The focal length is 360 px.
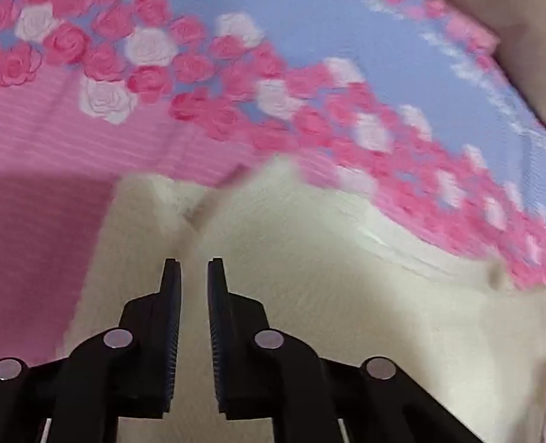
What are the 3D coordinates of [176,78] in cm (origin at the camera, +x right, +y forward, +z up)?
(-6.4, 23.0, 9.7)

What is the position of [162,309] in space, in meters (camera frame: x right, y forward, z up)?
(-0.027, 0.089, -0.023)

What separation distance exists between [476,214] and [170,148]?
1.033 ft

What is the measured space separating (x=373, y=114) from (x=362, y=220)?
10.7 centimetres

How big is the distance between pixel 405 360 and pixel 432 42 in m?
0.372

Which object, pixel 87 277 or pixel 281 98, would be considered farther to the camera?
pixel 281 98

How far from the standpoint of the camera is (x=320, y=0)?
0.324m

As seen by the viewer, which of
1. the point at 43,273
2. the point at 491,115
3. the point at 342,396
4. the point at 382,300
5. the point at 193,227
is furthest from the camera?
the point at 491,115

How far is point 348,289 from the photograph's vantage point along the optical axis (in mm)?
236

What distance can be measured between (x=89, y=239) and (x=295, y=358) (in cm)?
14.6

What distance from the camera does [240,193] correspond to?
22.6cm

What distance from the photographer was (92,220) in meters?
0.181

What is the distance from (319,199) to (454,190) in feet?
0.581

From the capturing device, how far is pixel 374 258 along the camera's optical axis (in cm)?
25.9

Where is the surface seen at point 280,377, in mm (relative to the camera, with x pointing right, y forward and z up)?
(3, 70, -31)

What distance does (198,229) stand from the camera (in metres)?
0.206

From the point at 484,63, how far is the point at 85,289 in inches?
23.84

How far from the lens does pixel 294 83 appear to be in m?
0.280

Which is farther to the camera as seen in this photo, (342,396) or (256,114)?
(256,114)

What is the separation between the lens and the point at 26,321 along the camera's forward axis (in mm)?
150

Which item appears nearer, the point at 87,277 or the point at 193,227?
the point at 87,277

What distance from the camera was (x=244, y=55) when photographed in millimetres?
264

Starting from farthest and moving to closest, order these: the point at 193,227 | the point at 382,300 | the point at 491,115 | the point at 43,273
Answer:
the point at 491,115, the point at 382,300, the point at 193,227, the point at 43,273
